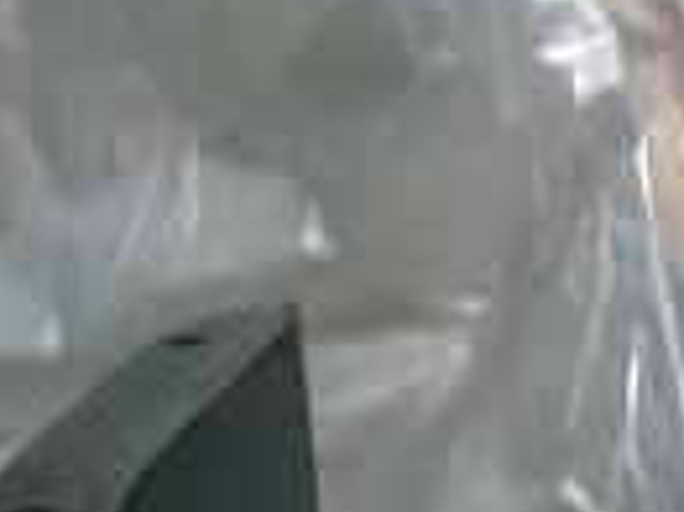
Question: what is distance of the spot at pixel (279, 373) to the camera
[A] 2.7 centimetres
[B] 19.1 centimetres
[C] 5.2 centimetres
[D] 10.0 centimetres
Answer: [D]

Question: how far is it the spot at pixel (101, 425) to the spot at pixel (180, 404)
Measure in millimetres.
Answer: 5 millimetres

